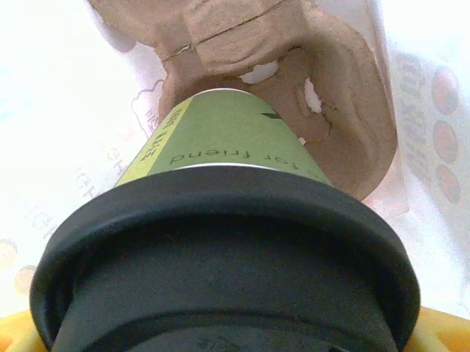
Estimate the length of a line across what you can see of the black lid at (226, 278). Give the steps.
Real span ≈ 8.0 cm
Opposite edges: (33, 278), (415, 278)
Apparent span = 415 - 33 = 382 px
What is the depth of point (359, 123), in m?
0.17
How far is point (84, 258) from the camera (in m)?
0.07
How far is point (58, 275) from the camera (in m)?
0.07
